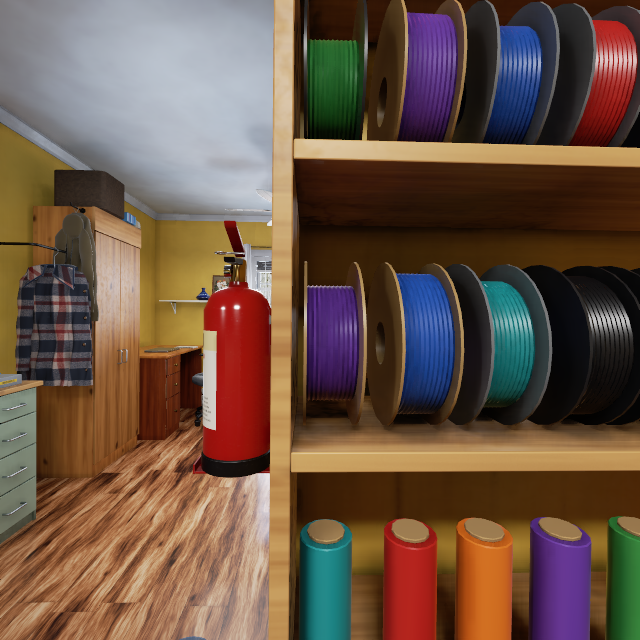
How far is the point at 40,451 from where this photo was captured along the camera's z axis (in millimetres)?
2477

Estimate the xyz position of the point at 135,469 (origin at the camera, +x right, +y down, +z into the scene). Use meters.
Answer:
(-1.342, 1.087, 2.632)

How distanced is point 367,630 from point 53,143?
3350 millimetres

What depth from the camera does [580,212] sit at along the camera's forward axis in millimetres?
508

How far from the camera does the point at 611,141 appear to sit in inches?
16.04

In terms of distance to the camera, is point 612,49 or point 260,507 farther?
point 260,507

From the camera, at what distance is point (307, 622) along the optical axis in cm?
36.5

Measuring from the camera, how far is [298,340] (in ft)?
2.003

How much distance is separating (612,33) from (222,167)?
3.026 m

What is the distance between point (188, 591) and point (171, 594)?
6.5cm

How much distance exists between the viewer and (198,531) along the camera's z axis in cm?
188.7

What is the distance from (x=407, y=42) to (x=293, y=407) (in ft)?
1.282

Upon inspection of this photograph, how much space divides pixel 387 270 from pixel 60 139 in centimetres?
311.9

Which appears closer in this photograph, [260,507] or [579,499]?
[579,499]

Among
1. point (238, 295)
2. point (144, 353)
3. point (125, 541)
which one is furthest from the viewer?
point (144, 353)

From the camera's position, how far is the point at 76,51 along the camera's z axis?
1.698 metres

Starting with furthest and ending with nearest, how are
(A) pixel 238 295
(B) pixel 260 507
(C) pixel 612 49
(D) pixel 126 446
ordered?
1. (D) pixel 126 446
2. (B) pixel 260 507
3. (A) pixel 238 295
4. (C) pixel 612 49

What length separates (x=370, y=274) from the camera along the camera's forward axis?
0.614m

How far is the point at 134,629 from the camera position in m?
1.297

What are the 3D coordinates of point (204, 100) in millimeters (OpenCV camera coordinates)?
(-663, -1259, 2076)

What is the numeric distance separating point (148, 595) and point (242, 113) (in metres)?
2.493

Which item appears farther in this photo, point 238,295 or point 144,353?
point 144,353

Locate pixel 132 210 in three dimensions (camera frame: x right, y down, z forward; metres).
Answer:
(-2.011, -1.174, 3.881)
